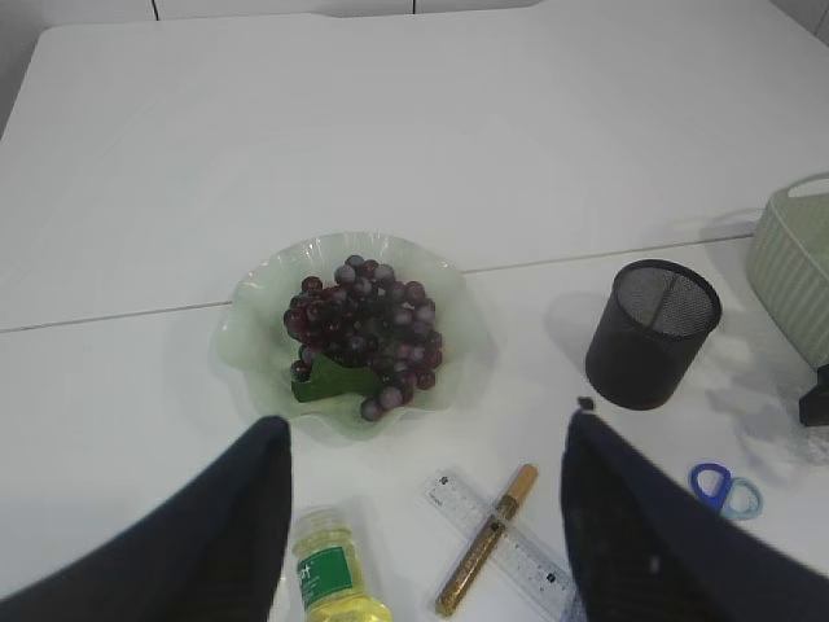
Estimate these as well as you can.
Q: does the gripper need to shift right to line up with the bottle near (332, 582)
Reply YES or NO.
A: NO
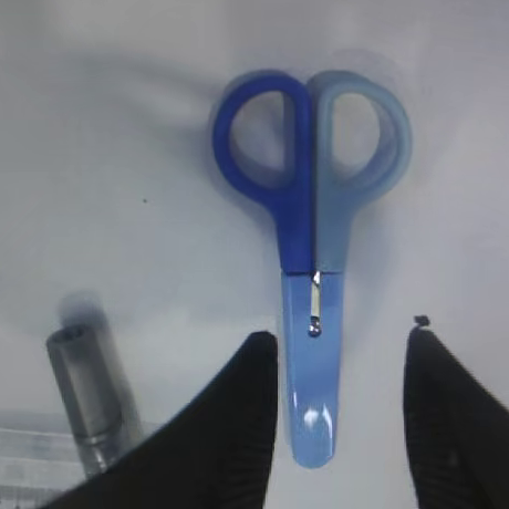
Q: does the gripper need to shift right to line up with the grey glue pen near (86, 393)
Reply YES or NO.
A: NO
